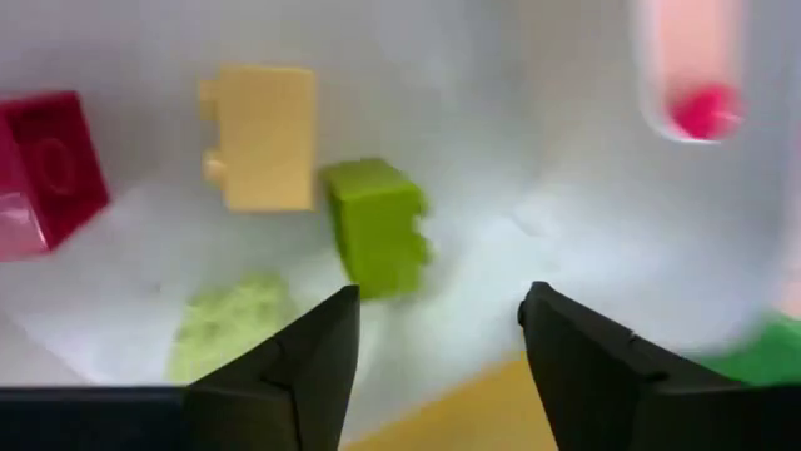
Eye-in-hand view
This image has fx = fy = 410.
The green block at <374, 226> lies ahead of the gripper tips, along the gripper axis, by 8 mm.
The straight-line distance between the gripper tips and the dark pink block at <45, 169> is 99 mm.
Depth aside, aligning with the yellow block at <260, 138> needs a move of 43 mm to the left and 43 mm up.
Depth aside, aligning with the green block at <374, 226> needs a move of 18 mm to the left and 18 mm up.
